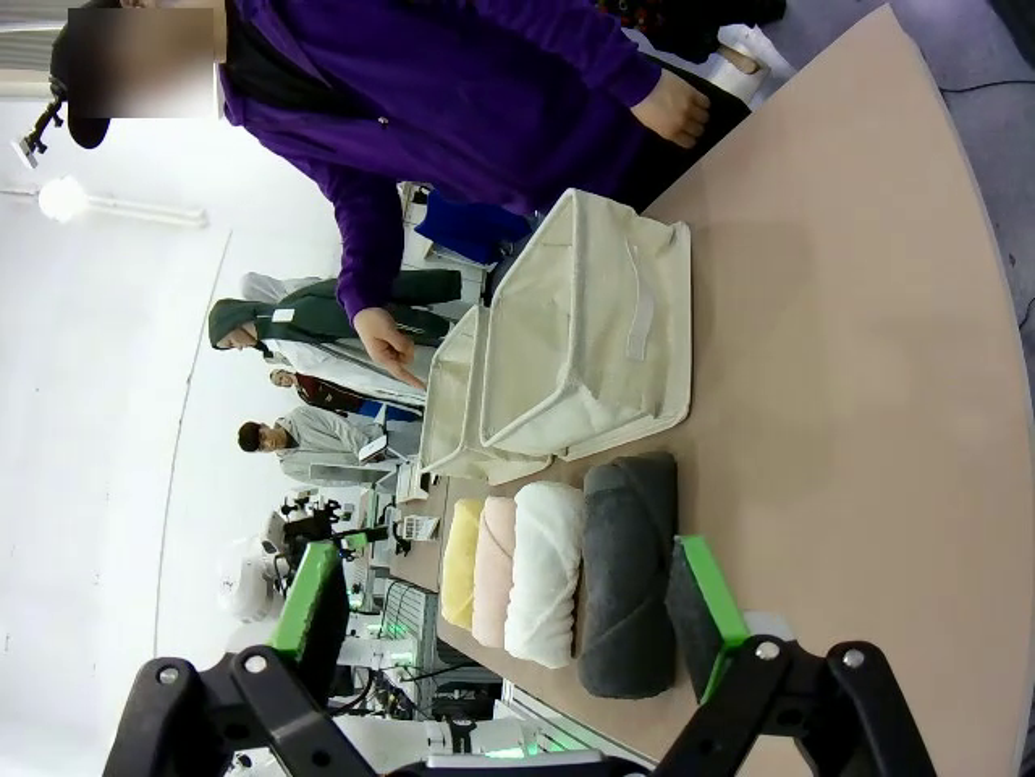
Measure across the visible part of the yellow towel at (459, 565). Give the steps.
Actual size ≈ 21.5 cm
Edge pixels: (454, 624), (466, 498)
Size in the image = √((466 - 454)² + (624 - 498)²) = 127 px
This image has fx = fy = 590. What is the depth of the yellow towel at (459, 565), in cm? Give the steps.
Distance from the camera = focal length × actual size / size in the image = 590 × 21.5 / 127 = 99.9 cm
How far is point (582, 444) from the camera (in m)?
0.694
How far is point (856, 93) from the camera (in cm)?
37.3
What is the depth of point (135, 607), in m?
4.256
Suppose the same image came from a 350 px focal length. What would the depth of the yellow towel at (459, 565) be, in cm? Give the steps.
Distance from the camera = focal length × actual size / size in the image = 350 × 21.5 / 127 = 59.3 cm
